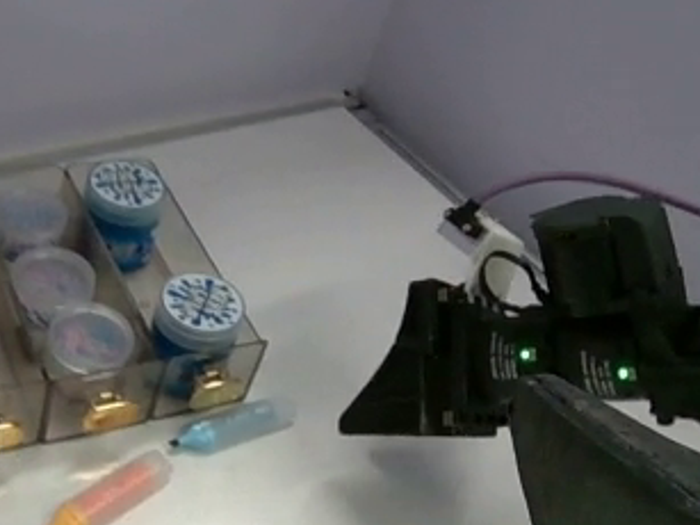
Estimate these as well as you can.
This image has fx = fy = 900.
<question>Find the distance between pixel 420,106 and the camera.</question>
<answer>It's roughly 106.2 centimetres from the lens.</answer>
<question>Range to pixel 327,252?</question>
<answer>84.1 centimetres, roughly.</answer>
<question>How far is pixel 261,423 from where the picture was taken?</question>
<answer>About 65.5 centimetres.</answer>
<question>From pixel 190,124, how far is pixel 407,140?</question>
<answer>Estimated: 27.9 centimetres.</answer>
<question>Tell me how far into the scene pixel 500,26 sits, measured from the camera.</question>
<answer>95.5 centimetres, roughly.</answer>
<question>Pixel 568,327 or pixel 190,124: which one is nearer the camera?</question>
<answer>Pixel 568,327.</answer>
